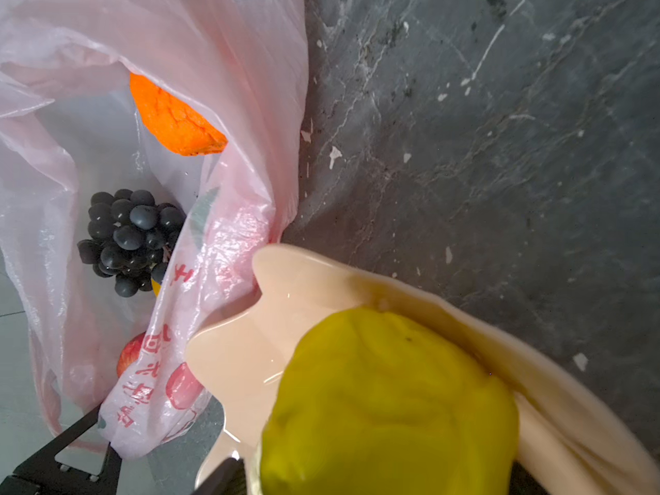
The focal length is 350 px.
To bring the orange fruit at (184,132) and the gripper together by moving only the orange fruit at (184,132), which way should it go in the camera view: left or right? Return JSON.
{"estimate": "right"}
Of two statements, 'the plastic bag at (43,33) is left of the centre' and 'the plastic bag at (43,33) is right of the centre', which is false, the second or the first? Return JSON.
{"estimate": "the second"}
